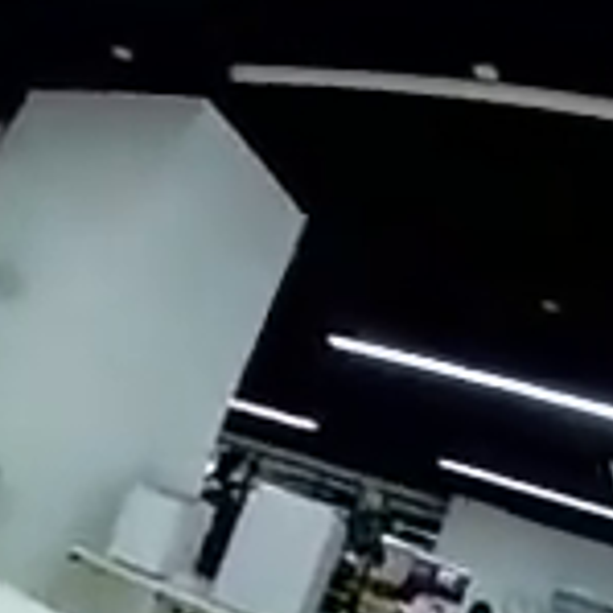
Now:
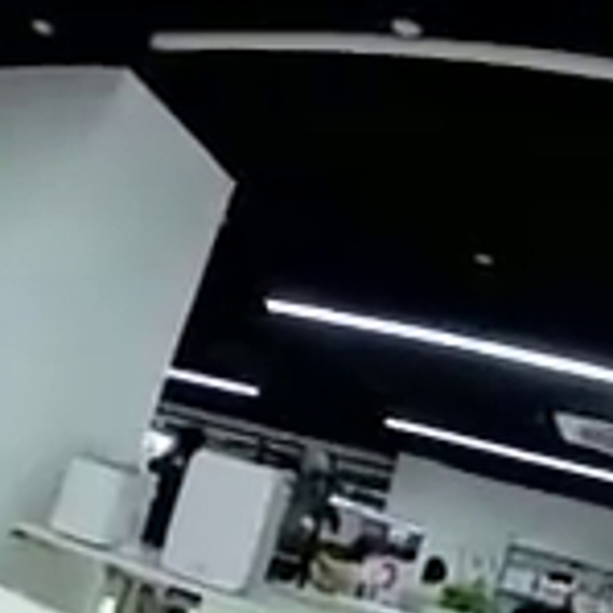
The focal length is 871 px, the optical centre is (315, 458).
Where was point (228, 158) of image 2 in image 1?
[300, 192]
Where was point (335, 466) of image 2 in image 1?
[388, 506]
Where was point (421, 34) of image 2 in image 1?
[499, 80]
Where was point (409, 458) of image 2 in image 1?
[462, 501]
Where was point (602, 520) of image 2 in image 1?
out of view
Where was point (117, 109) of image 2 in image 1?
[192, 137]
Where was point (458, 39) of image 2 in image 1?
[535, 86]
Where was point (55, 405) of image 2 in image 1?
[116, 429]
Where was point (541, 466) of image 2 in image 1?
[592, 515]
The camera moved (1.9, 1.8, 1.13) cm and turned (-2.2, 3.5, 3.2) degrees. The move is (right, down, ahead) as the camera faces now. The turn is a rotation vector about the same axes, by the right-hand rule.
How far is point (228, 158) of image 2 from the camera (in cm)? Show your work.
Same point in image 1: (300, 192)
Lens distortion: too large to triangulate
Depth ≈ 388.4 cm
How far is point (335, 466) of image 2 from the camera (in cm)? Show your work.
Same point in image 1: (388, 506)
Lens distortion: small
With the camera's turn undone = (388, 506) rotated by (2.2, -3.5, -3.2) degrees = (336, 470)
Disparity in y = 470 − 466 = 4 px, too small to triangulate
Depth ≈ 511.0 cm
